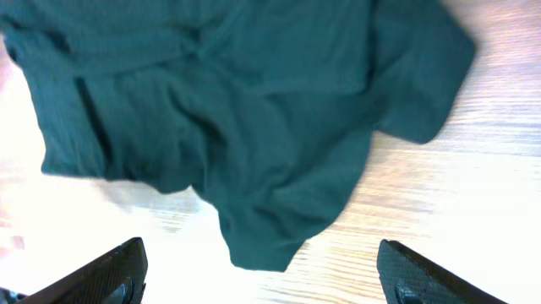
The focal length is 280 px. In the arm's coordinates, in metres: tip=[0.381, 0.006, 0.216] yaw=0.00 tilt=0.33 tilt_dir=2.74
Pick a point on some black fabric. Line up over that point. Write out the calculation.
Black fabric: pixel (226, 97)
Spot straight below the gripper: (332, 124)
Error right in the image ≈ -0.130 m
Error up in the image ≈ 0.025 m
Image right, in the arm's axes = (cos(yaw), sin(yaw)) = (cos(0.00), sin(0.00)) = (1.000, 0.000)
Image up, in the arm's axes = (-sin(yaw), cos(yaw)) = (0.000, 1.000)
Move = error right × image right + error up × image up = -0.130 × (1.000, 0.000) + 0.025 × (0.000, 1.000) = (-0.130, 0.025) m
New position = tip + move = (0.381, 0.006) + (-0.130, 0.025) = (0.251, 0.031) m
Length of the move = √((-0.130)² + 0.025²) = 0.132 m
Lined up to begin with (within 0.02 m)? 0.132 ≥ 0.02, so no
